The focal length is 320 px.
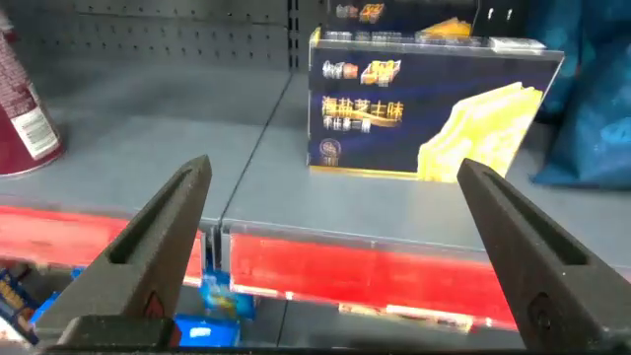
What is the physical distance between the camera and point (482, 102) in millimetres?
223

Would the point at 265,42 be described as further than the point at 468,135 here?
Yes

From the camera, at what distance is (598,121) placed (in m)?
0.238

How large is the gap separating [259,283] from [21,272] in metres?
0.618

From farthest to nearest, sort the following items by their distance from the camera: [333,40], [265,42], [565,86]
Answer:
[265,42] > [565,86] > [333,40]

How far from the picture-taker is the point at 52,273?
24.86 inches

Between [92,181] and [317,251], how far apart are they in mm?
186

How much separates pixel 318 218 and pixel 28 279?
0.687 m

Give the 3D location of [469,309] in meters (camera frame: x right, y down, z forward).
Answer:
(0.103, 0.088, 0.212)

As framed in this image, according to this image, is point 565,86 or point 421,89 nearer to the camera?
point 421,89

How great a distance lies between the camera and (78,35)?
44.4 cm

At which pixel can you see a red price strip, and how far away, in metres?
(365, 271), 0.213 metres

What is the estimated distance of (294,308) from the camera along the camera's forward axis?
597mm

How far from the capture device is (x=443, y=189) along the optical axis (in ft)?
0.846

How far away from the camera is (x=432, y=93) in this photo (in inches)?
8.78

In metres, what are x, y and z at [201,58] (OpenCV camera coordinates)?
(-0.154, -0.161, 0.443)

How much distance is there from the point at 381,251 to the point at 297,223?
5.9cm

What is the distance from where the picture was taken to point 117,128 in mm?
311
